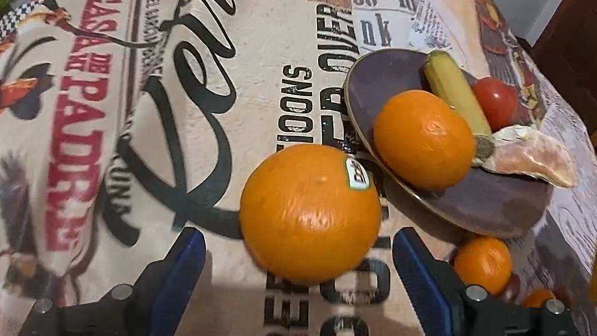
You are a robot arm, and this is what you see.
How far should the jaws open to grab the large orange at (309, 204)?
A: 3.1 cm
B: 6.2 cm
B
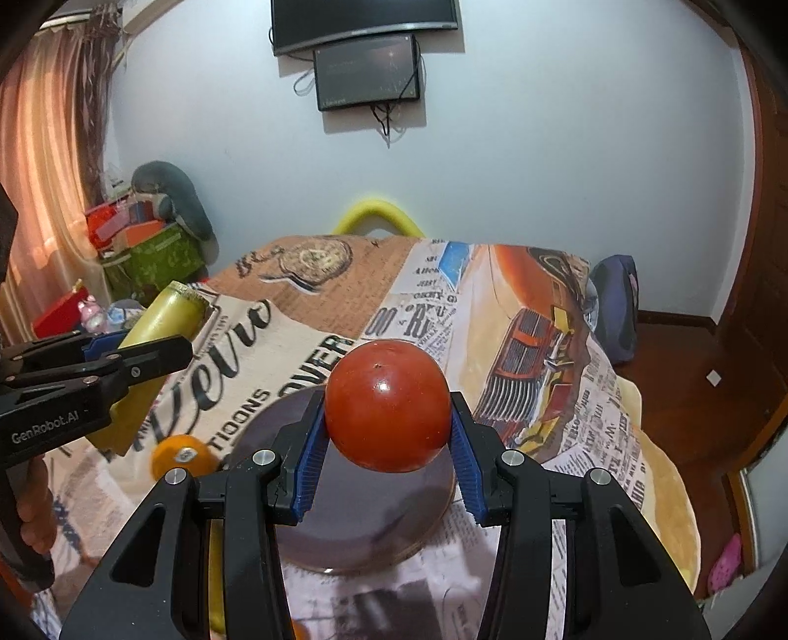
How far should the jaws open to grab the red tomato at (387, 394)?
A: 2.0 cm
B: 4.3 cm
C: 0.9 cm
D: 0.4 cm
B
